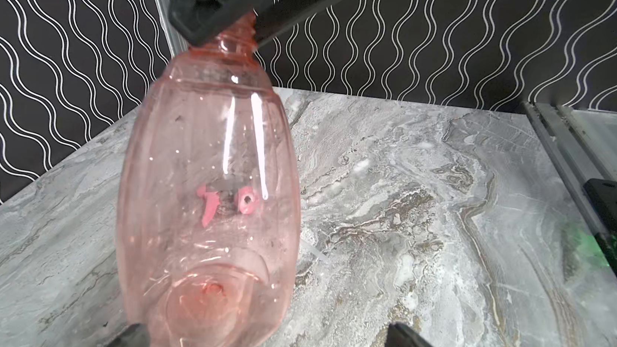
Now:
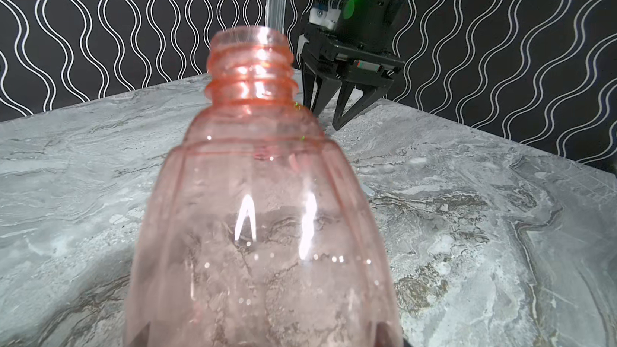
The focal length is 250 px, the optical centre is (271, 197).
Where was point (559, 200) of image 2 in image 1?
[490, 165]
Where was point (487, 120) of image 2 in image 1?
[411, 86]
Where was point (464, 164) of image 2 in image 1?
[402, 153]
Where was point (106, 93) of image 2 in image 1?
[0, 197]
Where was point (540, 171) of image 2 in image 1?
[467, 135]
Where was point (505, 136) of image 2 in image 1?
[430, 99]
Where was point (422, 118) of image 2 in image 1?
[353, 106]
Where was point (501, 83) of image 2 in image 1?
[416, 50]
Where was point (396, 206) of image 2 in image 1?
[353, 237]
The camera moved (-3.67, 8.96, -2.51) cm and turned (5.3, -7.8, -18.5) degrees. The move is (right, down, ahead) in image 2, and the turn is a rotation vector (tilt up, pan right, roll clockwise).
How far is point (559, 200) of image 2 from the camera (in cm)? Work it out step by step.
Same point in image 1: (490, 165)
Lens distortion: small
With the camera's turn undone = (490, 165) rotated by (-5.3, 7.8, 18.5) degrees = (555, 273)
Shift in y = 273 − 200 = 73 px
Pixels from centre = 273 − 197 = 76 px
Depth = (focal length × move down − pixels from centre × move ahead) ÷ shift = (250 × 8.96 − 76 × (-2.51)) ÷ 73 = (2240 − (-190.76)) ÷ 73 = 2430.76 ÷ 73 = 33.3 cm
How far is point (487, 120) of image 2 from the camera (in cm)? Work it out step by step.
Same point in image 1: (411, 86)
Lens distortion: small, but non-square pixels can throw off triangulation
Depth ≈ 49.2 cm
